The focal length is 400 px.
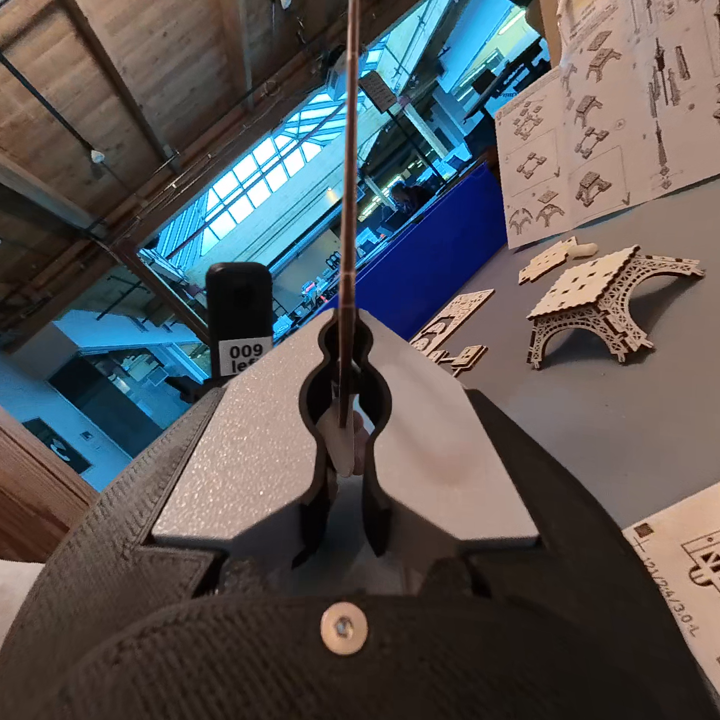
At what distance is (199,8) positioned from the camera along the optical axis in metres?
3.481

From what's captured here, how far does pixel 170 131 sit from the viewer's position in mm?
4482

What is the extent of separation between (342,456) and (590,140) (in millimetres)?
363

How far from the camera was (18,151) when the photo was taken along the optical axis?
3232 millimetres

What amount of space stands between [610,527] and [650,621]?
0.014 metres

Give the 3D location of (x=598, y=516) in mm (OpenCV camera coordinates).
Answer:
(39, 26, 70)

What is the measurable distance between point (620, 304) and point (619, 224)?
0.174 m

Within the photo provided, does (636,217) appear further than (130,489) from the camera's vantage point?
Yes

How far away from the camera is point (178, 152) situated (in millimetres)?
4528

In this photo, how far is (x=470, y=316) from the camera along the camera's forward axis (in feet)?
1.388

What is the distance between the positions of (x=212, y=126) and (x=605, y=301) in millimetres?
5683

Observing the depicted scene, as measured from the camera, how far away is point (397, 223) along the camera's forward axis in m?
4.482

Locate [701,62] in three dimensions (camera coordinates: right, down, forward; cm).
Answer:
(22.2, -19.6, 26.7)

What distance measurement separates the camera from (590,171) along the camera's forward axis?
1.210 feet

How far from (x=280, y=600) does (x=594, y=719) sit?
37 mm

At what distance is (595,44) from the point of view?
343 mm

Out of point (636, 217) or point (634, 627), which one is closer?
point (634, 627)

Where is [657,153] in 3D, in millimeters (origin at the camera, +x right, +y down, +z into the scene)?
(224, -157, 310)

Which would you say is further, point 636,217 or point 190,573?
point 636,217

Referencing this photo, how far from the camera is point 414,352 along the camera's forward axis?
0.355 ft
